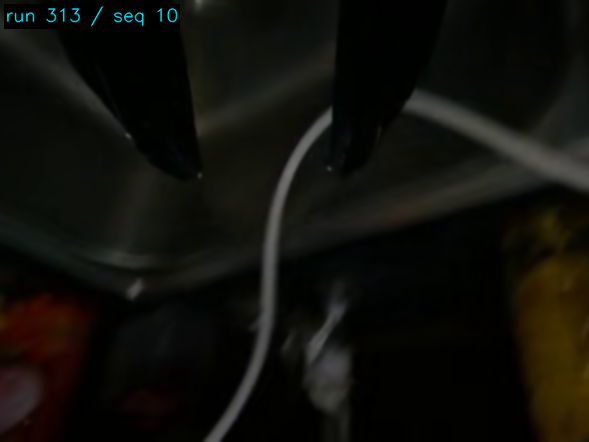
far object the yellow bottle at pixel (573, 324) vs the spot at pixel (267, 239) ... The spot at pixel (267, 239)
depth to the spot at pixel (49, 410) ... 18.9 in
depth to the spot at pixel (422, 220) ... 14.6 in
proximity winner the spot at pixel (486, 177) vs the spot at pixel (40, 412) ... The spot at pixel (486, 177)
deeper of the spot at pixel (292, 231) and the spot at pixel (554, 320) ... The spot at pixel (292, 231)
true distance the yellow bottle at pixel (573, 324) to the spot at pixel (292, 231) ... 9.5 in
